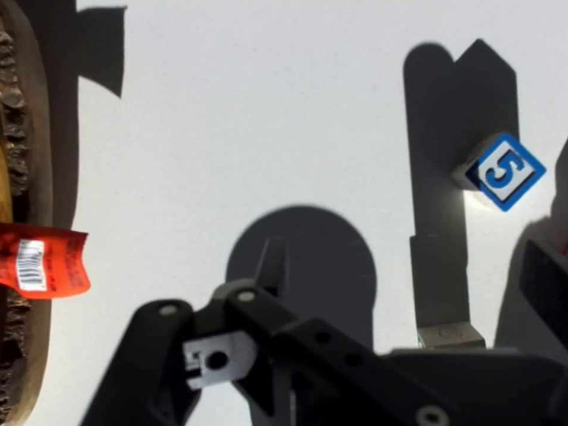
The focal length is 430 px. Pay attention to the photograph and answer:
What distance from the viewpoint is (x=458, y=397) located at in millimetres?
80

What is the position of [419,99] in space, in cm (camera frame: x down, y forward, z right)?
(-6.3, 23.7, 7.5)

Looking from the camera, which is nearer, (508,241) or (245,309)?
(245,309)

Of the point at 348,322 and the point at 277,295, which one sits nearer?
the point at 277,295

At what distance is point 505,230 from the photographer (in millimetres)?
237

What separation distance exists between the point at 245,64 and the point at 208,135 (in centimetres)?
4.5

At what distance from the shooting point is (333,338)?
3.58 inches

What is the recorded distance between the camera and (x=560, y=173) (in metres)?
0.231

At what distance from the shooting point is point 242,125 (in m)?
0.249

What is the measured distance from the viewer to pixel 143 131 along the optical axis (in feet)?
0.839

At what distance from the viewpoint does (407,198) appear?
9.51 inches

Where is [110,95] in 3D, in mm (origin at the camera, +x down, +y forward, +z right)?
(-67, 256, -98)

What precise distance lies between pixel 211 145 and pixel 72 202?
0.289 feet

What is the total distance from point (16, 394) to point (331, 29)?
0.783ft

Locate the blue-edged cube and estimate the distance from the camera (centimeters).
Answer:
(507, 172), 20.7 centimeters

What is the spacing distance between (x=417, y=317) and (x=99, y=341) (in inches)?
7.43

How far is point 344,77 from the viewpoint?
0.240 m

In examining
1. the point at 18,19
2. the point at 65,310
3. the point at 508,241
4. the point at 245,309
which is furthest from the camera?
the point at 65,310
